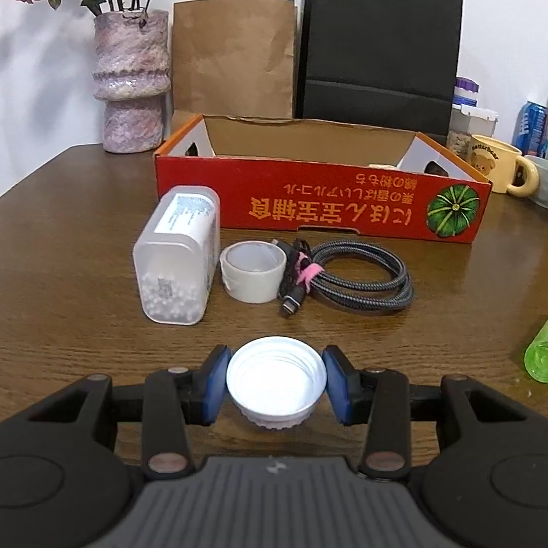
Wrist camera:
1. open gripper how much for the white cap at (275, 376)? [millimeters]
Roughly 35 millimeters.
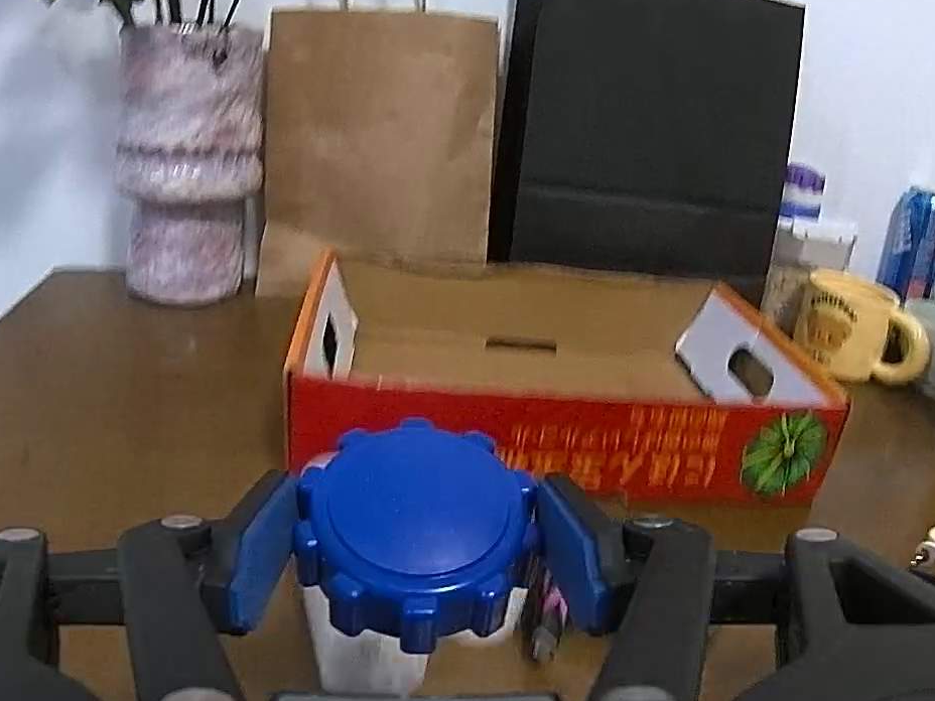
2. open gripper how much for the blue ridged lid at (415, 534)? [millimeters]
Roughly 43 millimeters.
